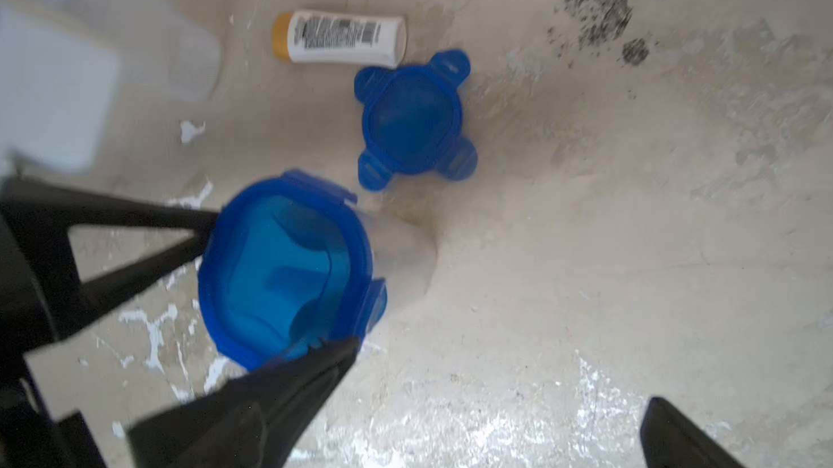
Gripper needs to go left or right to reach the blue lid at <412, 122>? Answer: left
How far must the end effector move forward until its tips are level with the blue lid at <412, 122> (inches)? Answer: 10
